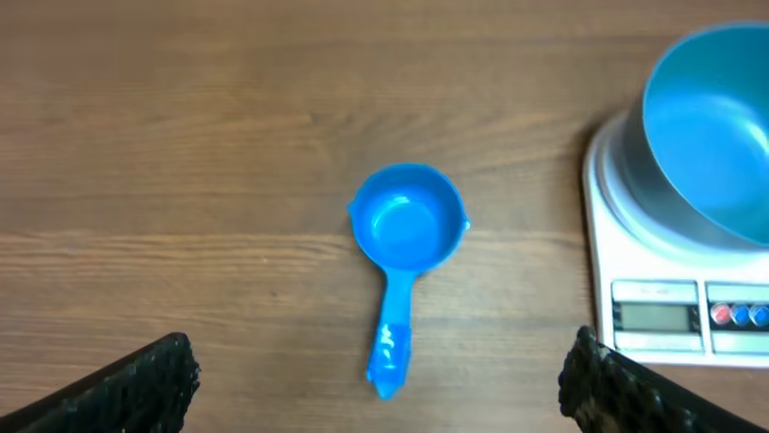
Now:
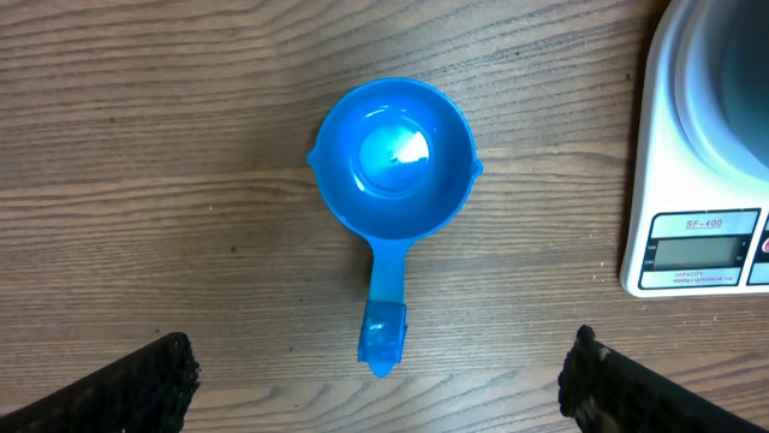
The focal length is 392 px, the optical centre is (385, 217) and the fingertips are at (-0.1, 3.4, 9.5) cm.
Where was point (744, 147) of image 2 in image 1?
[663, 226]
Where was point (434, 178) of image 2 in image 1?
[436, 232]
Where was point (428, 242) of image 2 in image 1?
[431, 300]
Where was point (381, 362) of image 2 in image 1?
[386, 383]
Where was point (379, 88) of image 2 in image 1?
[399, 170]
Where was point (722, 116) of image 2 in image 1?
[638, 205]
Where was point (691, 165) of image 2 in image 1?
[630, 243]
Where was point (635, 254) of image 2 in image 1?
[604, 315]
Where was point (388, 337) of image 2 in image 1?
[394, 358]
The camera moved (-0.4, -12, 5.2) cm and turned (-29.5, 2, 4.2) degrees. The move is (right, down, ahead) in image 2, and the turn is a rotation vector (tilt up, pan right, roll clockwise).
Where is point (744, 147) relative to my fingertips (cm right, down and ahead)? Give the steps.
Same point in image 1: (663, 226)
Lens distortion: small
With the camera's turn undone = (663, 226) rotated by (29.5, -2, -4.2) degrees = (674, -14)
Parallax in y = -14 − 147 = -161 px
Pixels from centre = -14 − 217 = -231 px
Depth = (focal length × move down − pixels from centre × move ahead) / parallax = (392 × (-12) − (-231) × 5.2) / (-161) = (-4704 − (-1201.2)) / (-161) = -3502.8 / (-161) = 21.8 cm
Right of the camera ≈ 20.3 cm
Down from the camera ≈ -3.9 cm
From the fingertips = (right, down, depth) − fingertips = (20.3, -3.9, 21.8) − (-0.1, 3.4, 9.5) = (20.4, -7.3, 12.3) cm
Between the fingers? no
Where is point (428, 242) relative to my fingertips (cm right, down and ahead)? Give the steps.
Same point in image 1: (431, 300)
Lens distortion: small
With the camera's turn undone = (431, 300) rotated by (29.5, -2, -4.2) degrees = (416, 90)
Parallax in y = 90 − 242 = -152 px
Pixels from centre = 90 − 217 = -127 px
Depth = (focal length × move down − pixels from centre × move ahead) / parallax = (392 × (-12) − (-127) × 5.2) / (-152) = (-4704 − (-660.4)) / (-152) = -4043.6 / (-152) = 26.6 cm
Right of the camera = (x − centre x) × depth / focal length = (428 − 385) × 26.6 / 392 = 2.9 cm
Down from the camera = (y − centre y) × depth / focal length = (242 − 217) × 26.6 / 392 = 1.7 cm
From the fingertips = (right, down, depth) − fingertips = (2.9, 1.7, 26.6) − (-0.1, 3.4, 9.5) = (3.0, -1.7, 17.1) cm
Between the fingers? no
